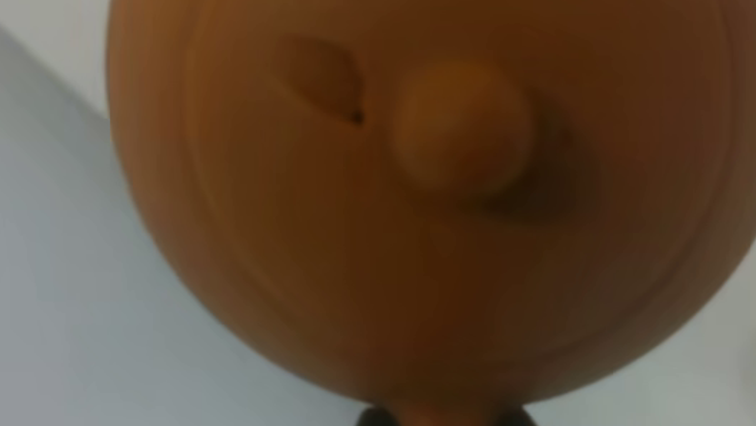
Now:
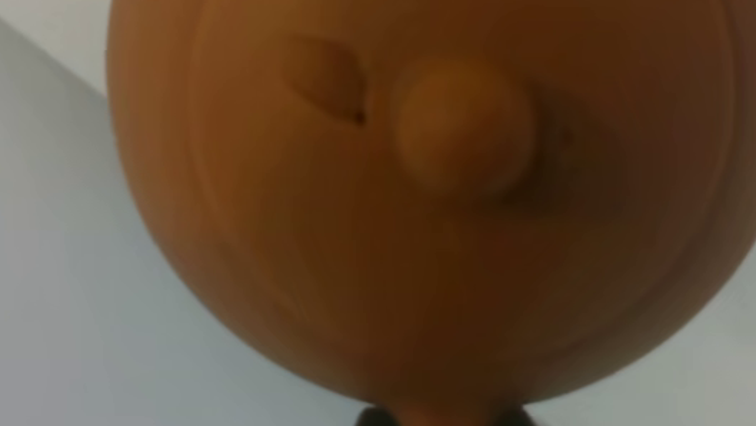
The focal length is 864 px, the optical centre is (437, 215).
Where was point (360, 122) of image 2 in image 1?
moved
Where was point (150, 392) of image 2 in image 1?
out of view
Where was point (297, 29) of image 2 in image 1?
moved
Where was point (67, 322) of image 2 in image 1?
out of view
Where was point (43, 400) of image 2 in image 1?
out of view
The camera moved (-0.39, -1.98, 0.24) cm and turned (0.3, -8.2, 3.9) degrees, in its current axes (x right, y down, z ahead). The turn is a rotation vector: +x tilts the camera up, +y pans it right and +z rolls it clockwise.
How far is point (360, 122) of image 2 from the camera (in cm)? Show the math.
Same point in image 1: it moved, so can't triangulate
Depth ≈ 9.0 cm
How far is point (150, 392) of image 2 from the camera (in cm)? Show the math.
Same point in image 1: out of view, so can't triangulate
Depth ≈ 29.0 cm
